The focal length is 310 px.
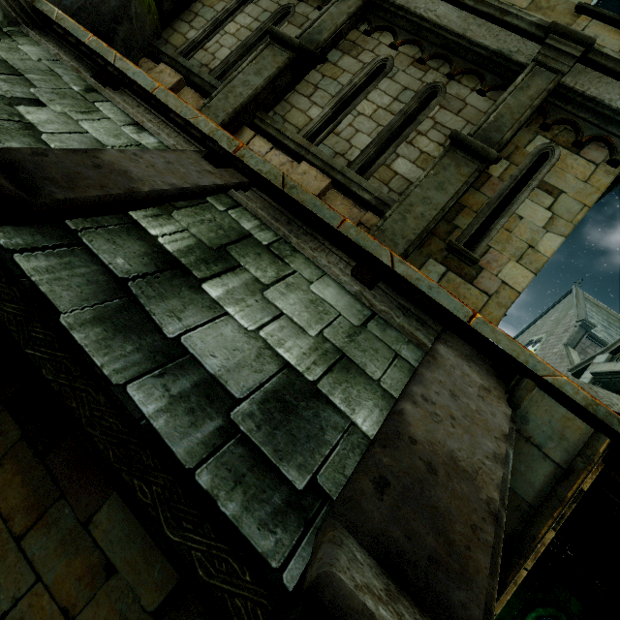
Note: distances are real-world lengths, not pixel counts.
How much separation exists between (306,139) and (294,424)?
5.05 meters

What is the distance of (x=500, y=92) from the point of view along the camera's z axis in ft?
16.3

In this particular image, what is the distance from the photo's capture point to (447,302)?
2.40m

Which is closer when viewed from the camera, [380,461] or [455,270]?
[380,461]

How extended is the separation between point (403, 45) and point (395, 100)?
117cm

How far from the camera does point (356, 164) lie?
196 inches

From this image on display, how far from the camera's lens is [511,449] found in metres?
1.86

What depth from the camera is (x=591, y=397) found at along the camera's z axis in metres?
2.13

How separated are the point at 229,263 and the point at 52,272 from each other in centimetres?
101

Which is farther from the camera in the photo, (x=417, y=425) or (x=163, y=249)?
(x=163, y=249)

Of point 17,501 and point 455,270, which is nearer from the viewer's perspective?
point 17,501

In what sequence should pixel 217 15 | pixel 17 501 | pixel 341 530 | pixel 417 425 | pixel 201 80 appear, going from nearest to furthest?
1. pixel 341 530
2. pixel 417 425
3. pixel 17 501
4. pixel 201 80
5. pixel 217 15

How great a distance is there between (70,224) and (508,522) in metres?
3.40

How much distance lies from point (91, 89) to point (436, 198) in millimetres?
4196

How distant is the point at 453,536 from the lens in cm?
135

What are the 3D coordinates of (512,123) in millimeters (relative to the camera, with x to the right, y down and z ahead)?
(2967, -2726, 4531)

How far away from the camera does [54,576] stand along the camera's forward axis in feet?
5.81

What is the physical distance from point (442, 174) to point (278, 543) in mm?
4475

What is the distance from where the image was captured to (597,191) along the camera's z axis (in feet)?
14.5

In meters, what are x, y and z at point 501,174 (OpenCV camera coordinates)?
(2.88, -2.03, 4.66)

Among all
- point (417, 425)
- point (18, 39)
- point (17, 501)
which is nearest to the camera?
point (417, 425)

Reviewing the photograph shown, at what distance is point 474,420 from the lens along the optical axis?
74.9 inches

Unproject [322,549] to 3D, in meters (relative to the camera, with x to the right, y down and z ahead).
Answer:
(0.04, 0.77, 0.99)
